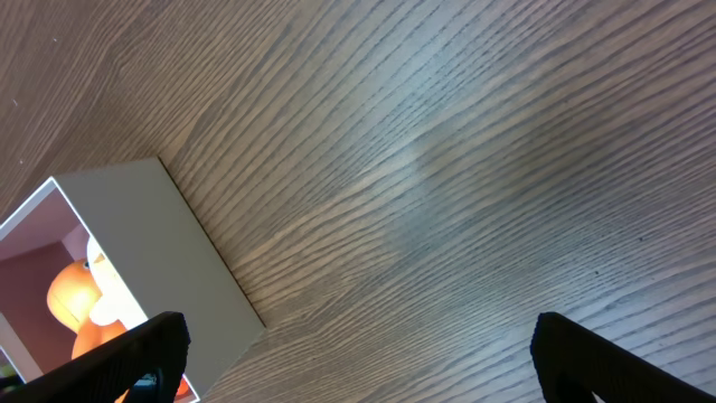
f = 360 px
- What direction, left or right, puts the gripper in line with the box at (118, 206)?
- left
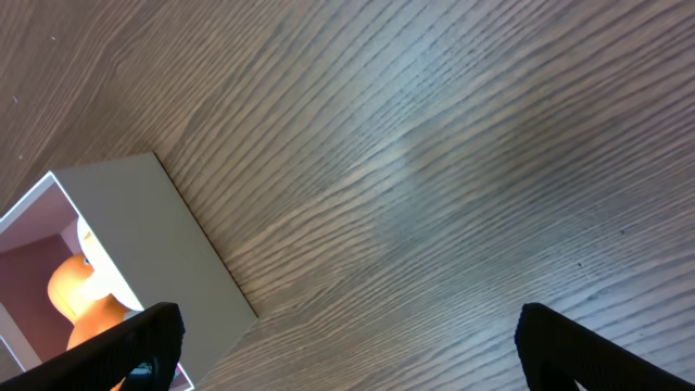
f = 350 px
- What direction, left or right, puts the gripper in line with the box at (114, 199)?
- left
